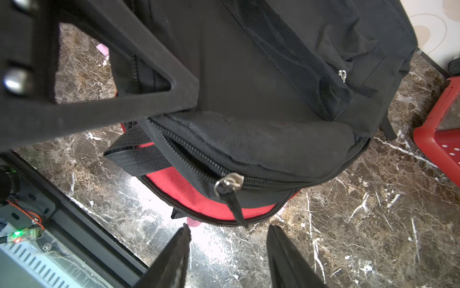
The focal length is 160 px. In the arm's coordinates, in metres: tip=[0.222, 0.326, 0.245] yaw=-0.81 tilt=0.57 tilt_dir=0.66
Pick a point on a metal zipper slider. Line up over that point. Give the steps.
Metal zipper slider: pixel (342, 73)
Going straight down, the gripper lands at: (221, 183)
Gap right in the image ≈ 0.147 m
Gap up in the image ≈ 0.146 m
Image right, in the arm's axes = (cos(yaw), sin(yaw)) = (cos(-0.81), sin(-0.81)) = (0.689, -0.724)
Image up, in the arm's axes = (-sin(yaw), cos(yaw)) = (0.724, 0.689)
Move = gap right × image right + gap up × image up = 0.147 × (0.689, -0.724) + 0.146 × (0.724, 0.689) = (0.207, -0.006) m
New position = tip + move = (0.222, 0.326) + (0.207, -0.006) = (0.429, 0.320) m
Length of the move = √(0.207² + (-0.006)²) = 0.207 m
Lined up to begin with (within 0.02 m)? 0.207 ≥ 0.02, so no
